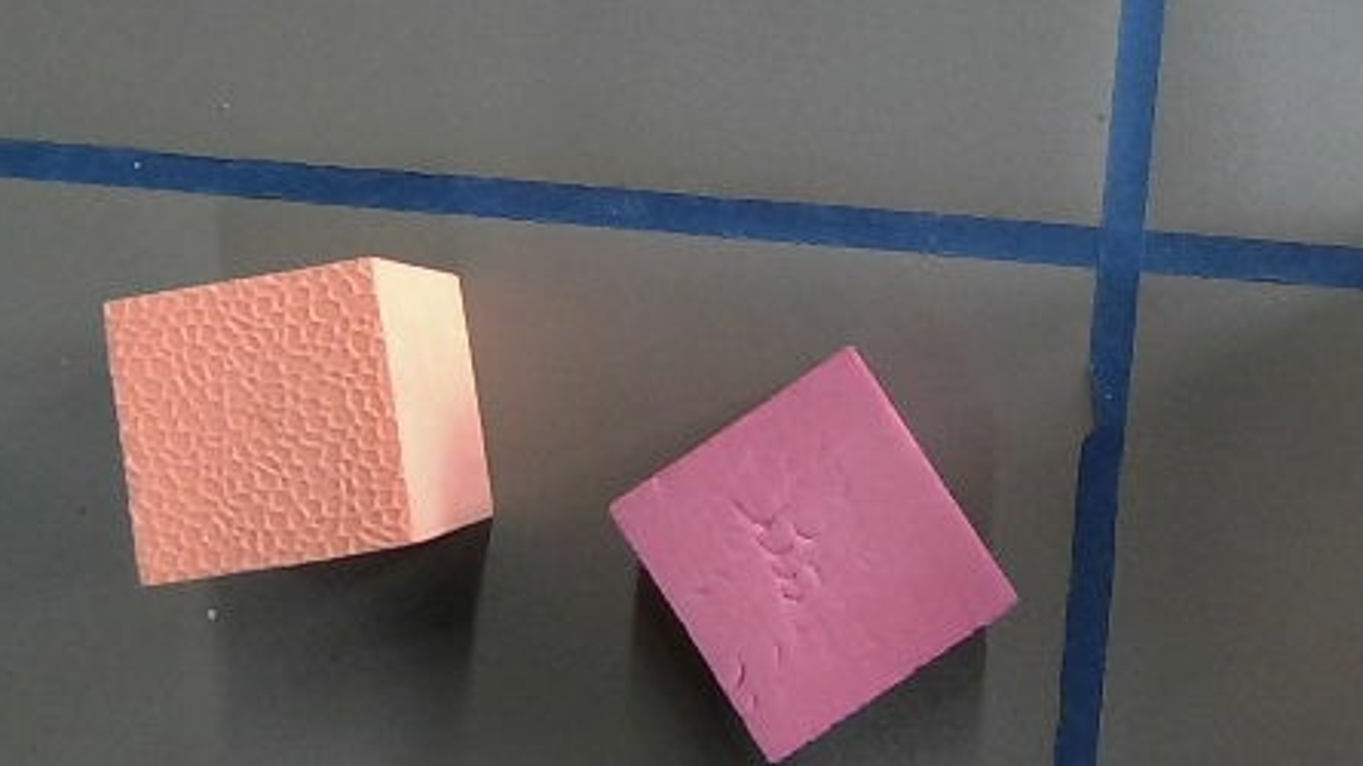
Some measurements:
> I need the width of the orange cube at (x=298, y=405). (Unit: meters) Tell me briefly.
0.078 m, roughly.
